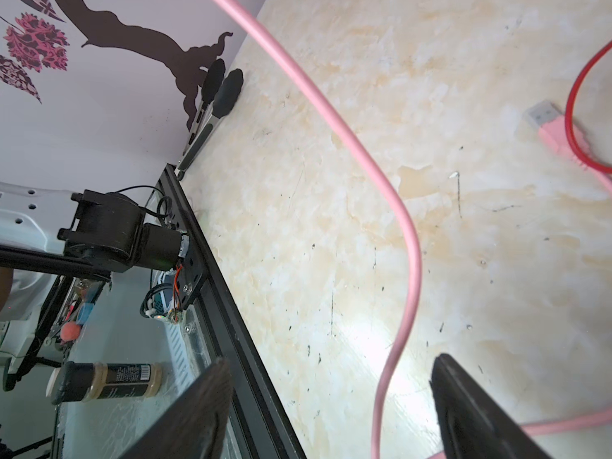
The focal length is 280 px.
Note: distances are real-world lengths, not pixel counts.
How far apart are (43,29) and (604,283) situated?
80.5cm

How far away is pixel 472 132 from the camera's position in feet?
0.66

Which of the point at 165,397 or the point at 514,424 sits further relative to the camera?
the point at 165,397

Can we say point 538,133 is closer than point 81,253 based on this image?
Yes

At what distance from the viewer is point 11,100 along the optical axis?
0.54 m

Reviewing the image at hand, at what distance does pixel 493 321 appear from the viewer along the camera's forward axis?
0.535 feet

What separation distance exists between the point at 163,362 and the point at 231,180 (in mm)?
263

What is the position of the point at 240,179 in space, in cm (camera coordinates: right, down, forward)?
(-9.8, -7.3, 43.3)

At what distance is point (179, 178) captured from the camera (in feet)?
1.99

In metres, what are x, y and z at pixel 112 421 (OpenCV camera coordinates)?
(-0.303, 0.284, 0.489)

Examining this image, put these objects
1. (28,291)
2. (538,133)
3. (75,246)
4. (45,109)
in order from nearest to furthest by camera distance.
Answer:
(538,133) → (75,246) → (45,109) → (28,291)

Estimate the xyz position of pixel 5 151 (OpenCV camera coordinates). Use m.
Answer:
(-0.563, -0.139, 0.568)

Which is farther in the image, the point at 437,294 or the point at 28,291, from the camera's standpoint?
the point at 28,291

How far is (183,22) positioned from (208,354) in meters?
0.62

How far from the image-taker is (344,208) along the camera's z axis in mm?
271

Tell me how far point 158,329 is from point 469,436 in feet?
1.61

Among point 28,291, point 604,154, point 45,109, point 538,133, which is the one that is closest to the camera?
point 604,154

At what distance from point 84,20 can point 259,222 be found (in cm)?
51.9

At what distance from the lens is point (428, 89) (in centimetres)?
23.7

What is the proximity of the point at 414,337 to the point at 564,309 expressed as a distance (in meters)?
0.09

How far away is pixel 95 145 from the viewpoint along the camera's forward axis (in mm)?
629

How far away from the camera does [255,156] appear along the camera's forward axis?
42.0 cm

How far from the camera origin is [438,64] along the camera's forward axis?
236 millimetres
